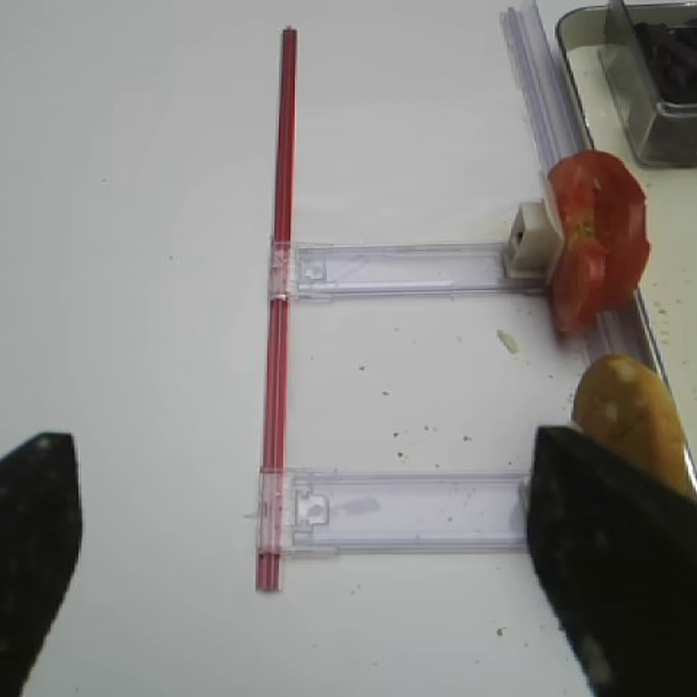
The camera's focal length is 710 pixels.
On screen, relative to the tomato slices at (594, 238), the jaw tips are lower.
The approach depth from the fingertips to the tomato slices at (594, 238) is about 9.0 in.
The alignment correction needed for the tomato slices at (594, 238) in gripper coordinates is 5.6 in right and 0.8 in down.
